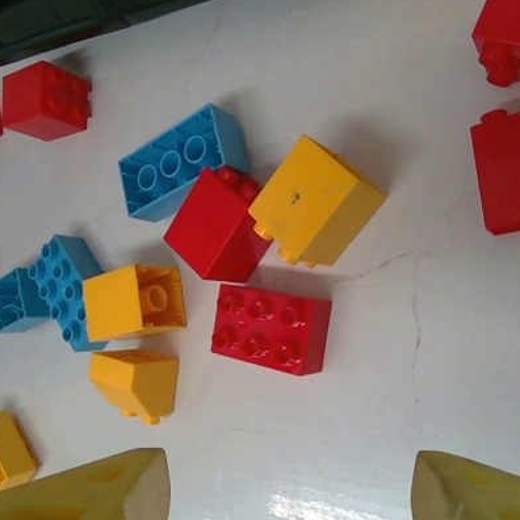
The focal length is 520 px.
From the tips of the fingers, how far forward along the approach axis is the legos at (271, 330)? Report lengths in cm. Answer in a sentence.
Along the tool axis, the legos at (271, 330) sits beyond the tool tip by 12cm.
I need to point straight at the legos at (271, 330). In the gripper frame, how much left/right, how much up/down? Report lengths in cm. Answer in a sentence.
In the gripper's frame, pointing the fingers straight at the legos at (271, 330) calls for a shift of 1cm to the left and 4cm down.
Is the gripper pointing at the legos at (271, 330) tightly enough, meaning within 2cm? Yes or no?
no
